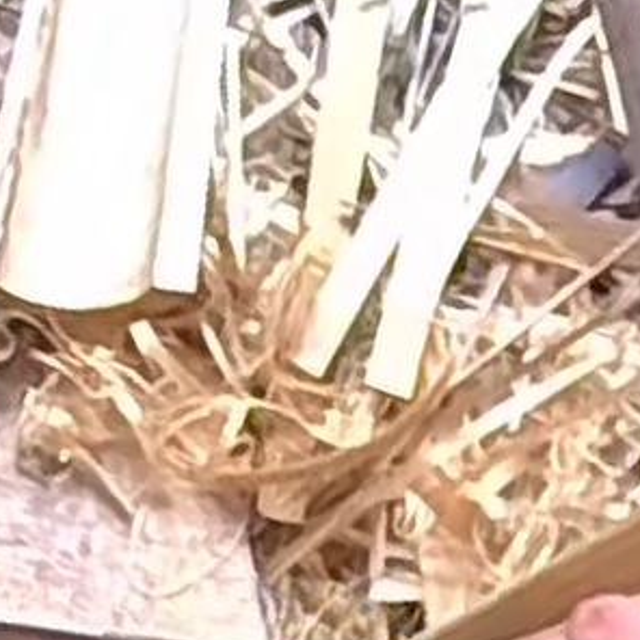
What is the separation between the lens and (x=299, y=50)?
593mm

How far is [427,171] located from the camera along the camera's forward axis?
580 mm

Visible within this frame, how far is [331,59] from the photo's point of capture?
1.935 ft

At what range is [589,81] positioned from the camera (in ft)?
2.054

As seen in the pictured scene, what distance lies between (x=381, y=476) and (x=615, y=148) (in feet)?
0.520

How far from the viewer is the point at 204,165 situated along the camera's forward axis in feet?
1.810

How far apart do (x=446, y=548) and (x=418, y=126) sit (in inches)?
5.85

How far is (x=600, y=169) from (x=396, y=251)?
94mm

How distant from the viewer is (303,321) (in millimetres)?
551

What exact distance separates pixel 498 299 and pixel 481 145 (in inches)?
2.23

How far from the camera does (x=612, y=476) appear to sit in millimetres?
574

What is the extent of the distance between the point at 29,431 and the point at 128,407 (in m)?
0.035

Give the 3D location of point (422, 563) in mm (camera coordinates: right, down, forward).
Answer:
(33, 78, 547)

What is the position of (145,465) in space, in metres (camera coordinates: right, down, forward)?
(-0.057, 0.048, 0.546)

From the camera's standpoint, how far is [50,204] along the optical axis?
0.540m

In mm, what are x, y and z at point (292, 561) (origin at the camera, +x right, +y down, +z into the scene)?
(-9, 78, 548)

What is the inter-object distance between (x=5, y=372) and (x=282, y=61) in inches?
6.03

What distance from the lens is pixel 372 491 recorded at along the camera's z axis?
0.544 metres
